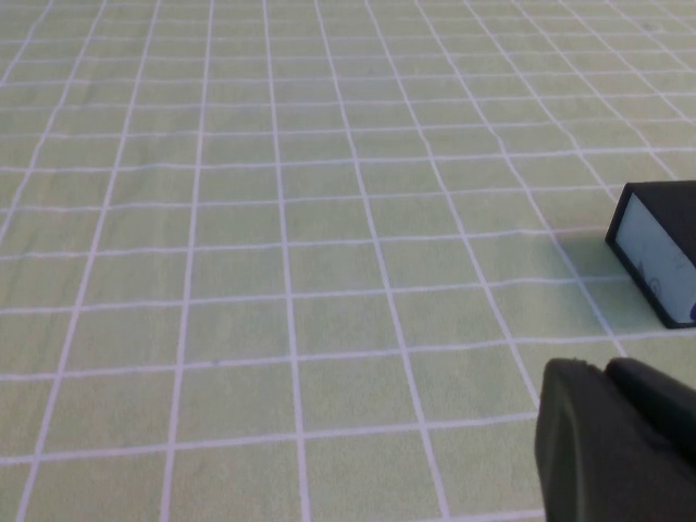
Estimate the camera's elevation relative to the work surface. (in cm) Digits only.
21.2
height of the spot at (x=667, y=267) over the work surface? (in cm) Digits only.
1.8
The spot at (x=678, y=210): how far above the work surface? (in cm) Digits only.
3.6
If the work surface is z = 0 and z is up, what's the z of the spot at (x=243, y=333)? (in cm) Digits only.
0.0
